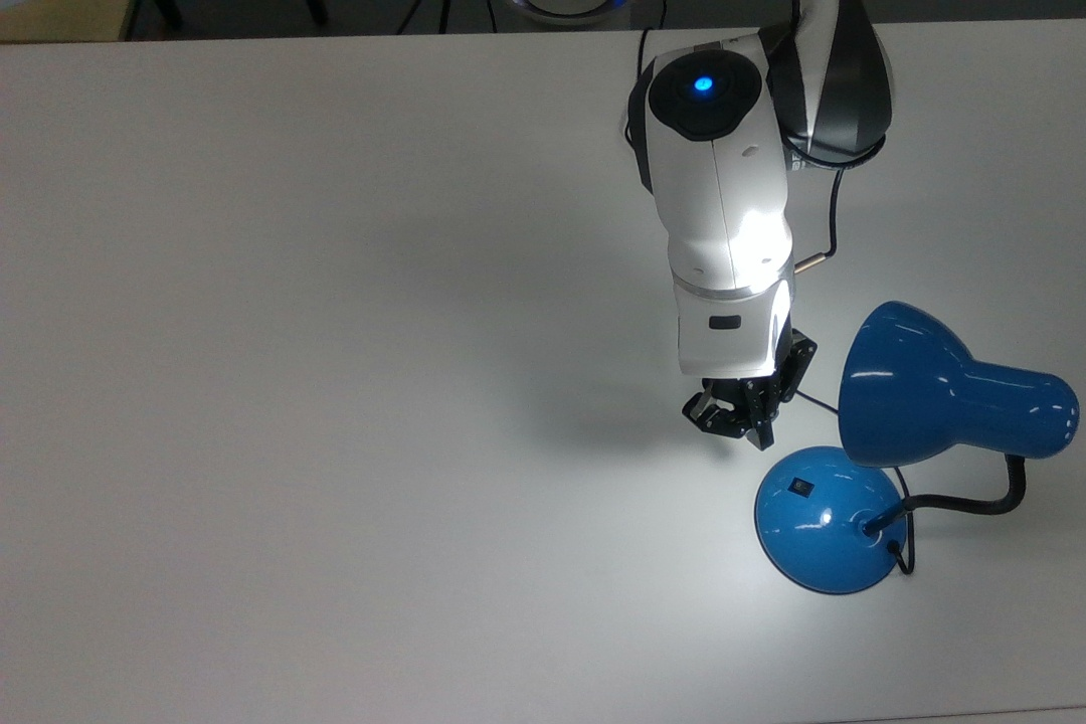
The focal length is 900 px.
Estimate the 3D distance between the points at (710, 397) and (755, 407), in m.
0.046
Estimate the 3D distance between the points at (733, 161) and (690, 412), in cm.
24.7
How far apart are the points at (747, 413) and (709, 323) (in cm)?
15.8
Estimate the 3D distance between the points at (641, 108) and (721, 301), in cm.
14.4
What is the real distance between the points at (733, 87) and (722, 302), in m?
0.145
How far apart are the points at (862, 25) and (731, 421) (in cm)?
31.5
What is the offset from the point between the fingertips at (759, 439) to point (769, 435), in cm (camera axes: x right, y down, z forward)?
0.7, -0.5, -1.5
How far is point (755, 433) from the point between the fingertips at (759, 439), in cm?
2.4
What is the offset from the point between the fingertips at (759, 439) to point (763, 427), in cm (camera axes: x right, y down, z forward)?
0.0, -1.3, -2.8
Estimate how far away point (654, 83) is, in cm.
54.6
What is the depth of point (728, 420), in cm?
73.1
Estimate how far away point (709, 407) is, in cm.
71.7
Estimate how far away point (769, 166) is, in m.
0.548
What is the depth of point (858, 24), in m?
0.595
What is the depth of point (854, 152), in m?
0.624
